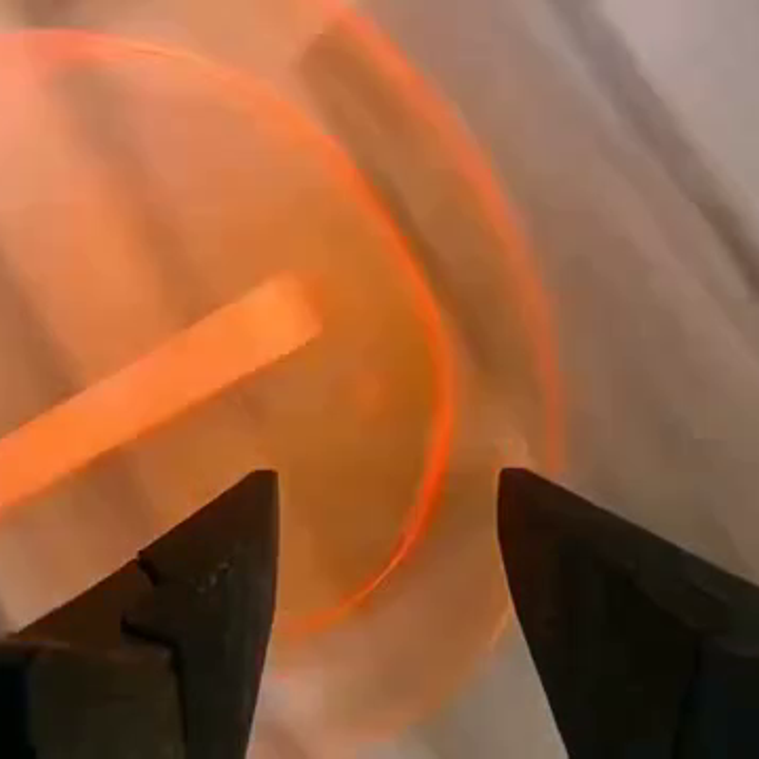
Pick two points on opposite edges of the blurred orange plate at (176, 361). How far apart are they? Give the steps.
Physical size ≈ 1.6 cm
Edge pixels: (109, 376), (144, 436)
Apparent size = √((144 - 109)² + (436 - 376)²) = 69 px
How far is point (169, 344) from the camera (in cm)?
14.3
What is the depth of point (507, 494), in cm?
10.8
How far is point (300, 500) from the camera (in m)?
0.139
